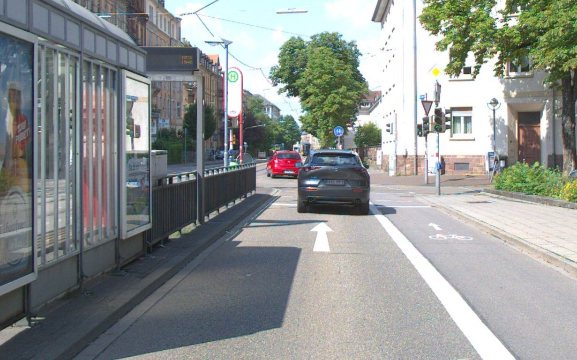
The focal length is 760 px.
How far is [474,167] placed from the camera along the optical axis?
39.0 m

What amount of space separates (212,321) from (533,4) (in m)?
27.8

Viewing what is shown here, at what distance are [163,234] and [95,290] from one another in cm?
341

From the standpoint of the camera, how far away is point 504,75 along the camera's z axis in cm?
3805

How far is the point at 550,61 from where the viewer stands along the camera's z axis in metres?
19.9

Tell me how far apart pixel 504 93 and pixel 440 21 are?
24.0 feet

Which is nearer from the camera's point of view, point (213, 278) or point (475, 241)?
point (213, 278)

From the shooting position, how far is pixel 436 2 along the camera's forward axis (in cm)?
3311

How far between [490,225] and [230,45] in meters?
8.03

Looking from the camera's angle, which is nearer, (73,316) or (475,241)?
(73,316)

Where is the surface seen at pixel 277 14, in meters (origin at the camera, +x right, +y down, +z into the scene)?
(-0.59, -8.66, 41.41)

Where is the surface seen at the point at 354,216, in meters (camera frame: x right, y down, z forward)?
(1.59, 0.83, 18.17)

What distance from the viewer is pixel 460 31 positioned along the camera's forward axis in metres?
32.4

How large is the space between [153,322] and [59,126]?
1.85 meters

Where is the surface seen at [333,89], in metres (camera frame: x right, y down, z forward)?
(4.15, -7.95, 69.10)

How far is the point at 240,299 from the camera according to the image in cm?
786

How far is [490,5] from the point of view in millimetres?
31119

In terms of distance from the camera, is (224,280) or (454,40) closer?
(224,280)

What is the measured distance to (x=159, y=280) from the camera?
857 cm

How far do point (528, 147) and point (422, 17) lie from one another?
32.4 feet

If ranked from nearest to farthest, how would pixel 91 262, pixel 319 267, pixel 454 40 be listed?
pixel 91 262 < pixel 319 267 < pixel 454 40

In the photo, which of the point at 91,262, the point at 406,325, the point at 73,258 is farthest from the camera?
the point at 91,262

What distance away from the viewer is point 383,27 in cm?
5107
